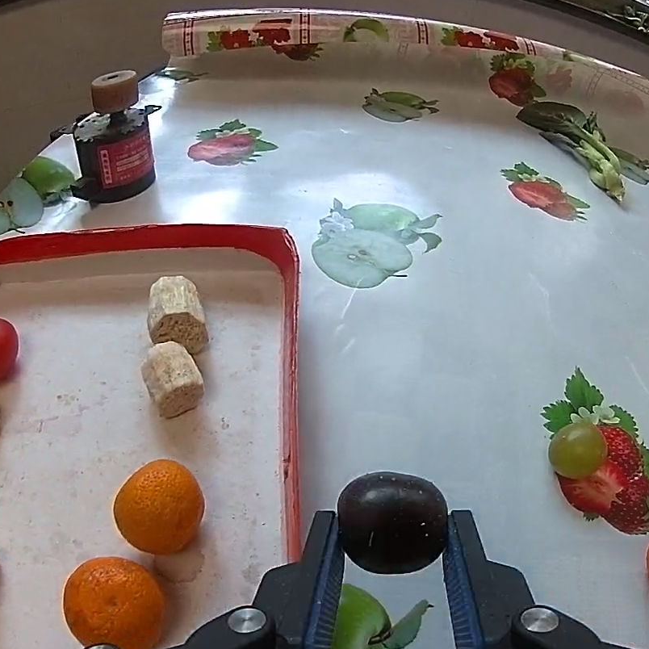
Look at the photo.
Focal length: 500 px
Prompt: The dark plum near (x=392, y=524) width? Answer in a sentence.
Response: The span of the dark plum near (x=392, y=524) from edge to edge is 2.6 cm.

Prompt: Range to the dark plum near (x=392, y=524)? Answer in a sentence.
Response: In this image, the depth of the dark plum near (x=392, y=524) is roughly 11.4 cm.

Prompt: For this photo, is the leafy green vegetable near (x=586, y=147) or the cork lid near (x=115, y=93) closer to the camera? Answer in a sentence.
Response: Comparing the leafy green vegetable near (x=586, y=147) with the cork lid near (x=115, y=93), the nearer to the camera is the cork lid.

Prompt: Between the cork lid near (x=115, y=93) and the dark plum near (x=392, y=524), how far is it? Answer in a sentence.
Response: The 3D distance between the dark plum near (x=392, y=524) and the cork lid near (x=115, y=93) comes to 32.2 cm.

